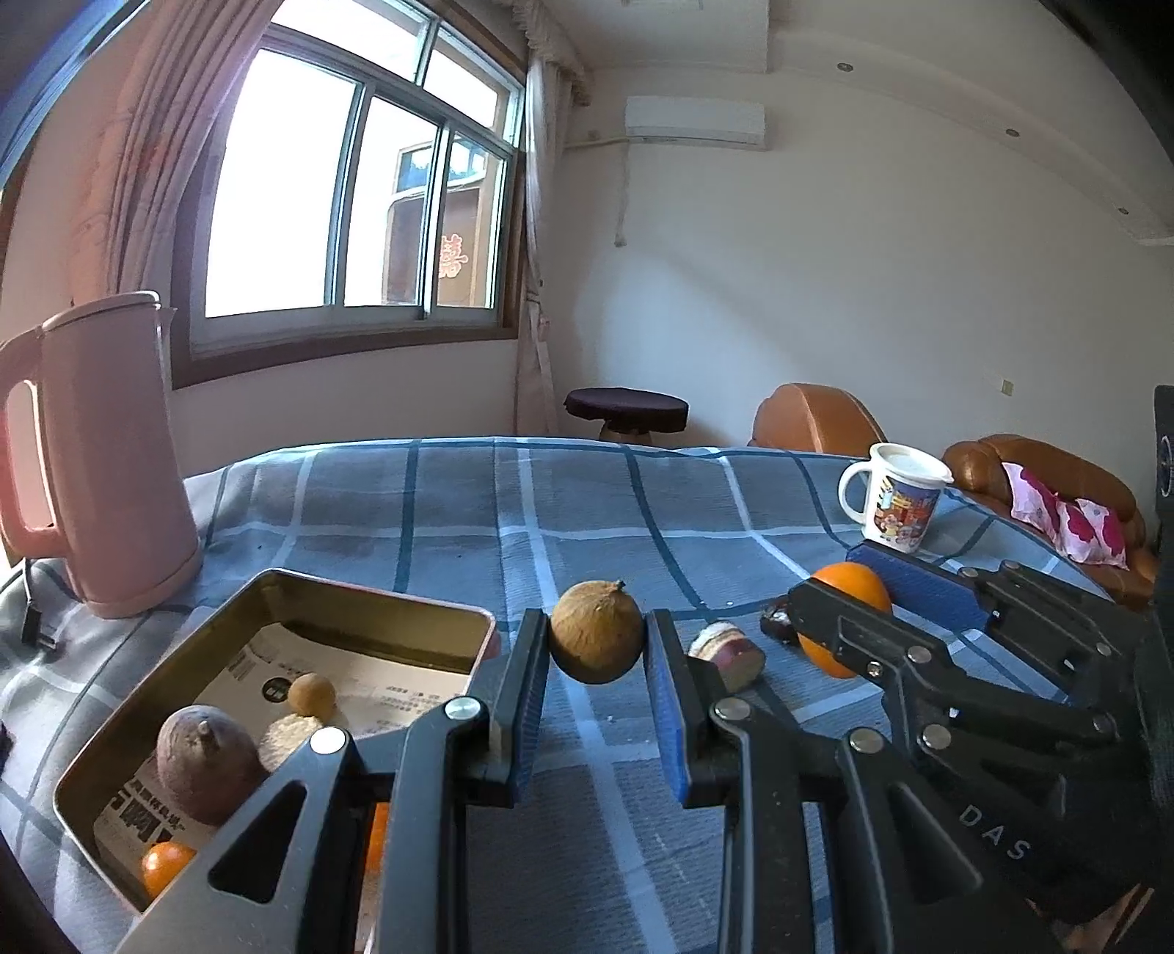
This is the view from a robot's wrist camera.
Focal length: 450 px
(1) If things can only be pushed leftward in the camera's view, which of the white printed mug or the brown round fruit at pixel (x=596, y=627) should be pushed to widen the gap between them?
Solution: The brown round fruit
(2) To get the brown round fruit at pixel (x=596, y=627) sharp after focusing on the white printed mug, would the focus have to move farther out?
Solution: No
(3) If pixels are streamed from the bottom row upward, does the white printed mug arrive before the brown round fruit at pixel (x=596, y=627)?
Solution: No
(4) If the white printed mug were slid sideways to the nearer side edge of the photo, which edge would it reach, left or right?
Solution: Right
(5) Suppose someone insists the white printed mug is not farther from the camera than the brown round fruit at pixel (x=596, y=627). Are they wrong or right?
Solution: Wrong
